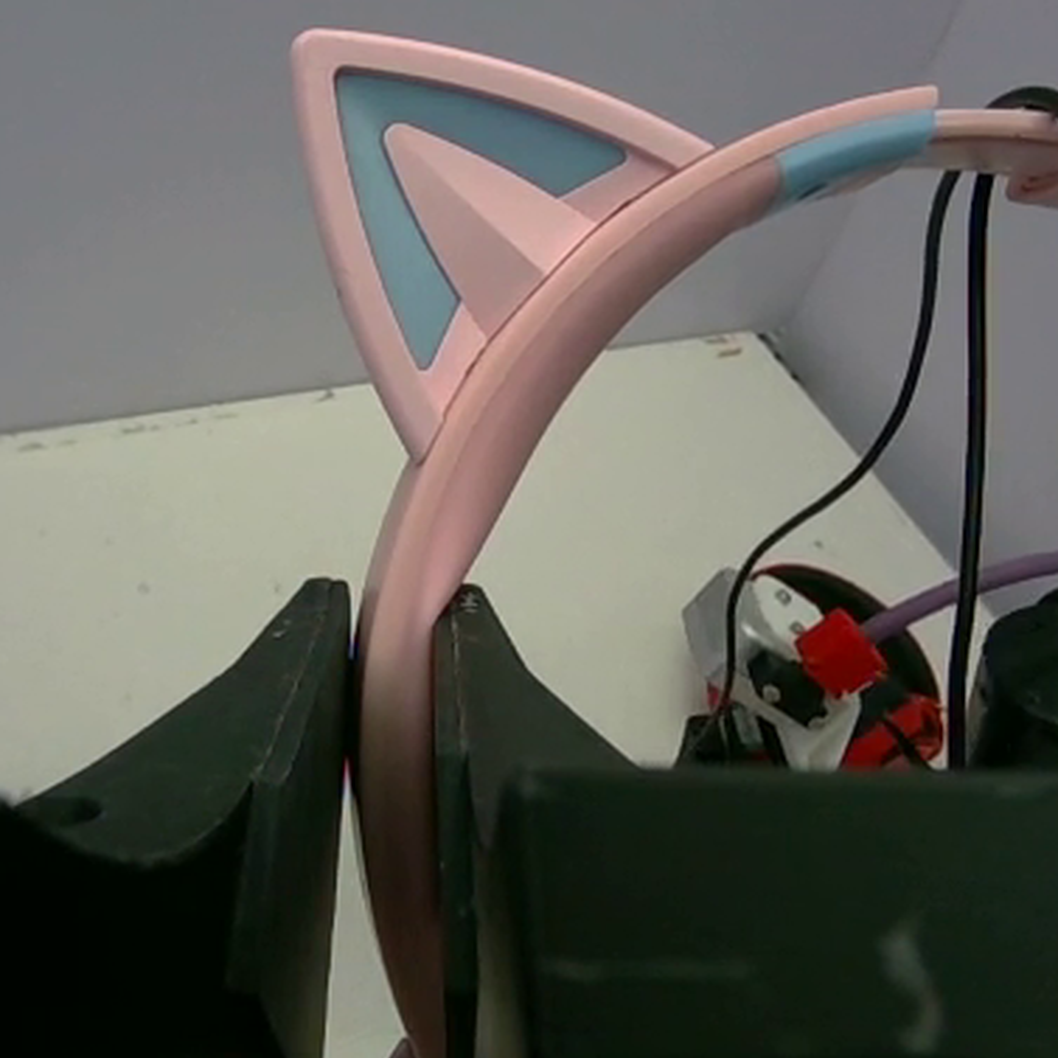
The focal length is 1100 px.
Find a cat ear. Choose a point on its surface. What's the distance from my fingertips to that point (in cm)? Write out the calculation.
Where the fingertips would meet: pixel (390, 603), depth ≈ 14.9 cm
Cat ear: pixel (461, 166), depth ≈ 13.7 cm
Ahead = object depth - fingertip depth = 13.7 - 14.9 = -1.2 cm
Right of the fingertips ≈ 0.9 cm
Down from the fingertips ≈ -5.6 cm
Straight-line distance = √(ahead² + right² + down²) = √((-1.2)² + 0.9² + (-5.6)²) = 5.8 cm
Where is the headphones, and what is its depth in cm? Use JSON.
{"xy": [503, 209], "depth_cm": 13.7}
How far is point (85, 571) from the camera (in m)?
0.736
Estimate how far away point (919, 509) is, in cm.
97.5
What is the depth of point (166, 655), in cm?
70.4
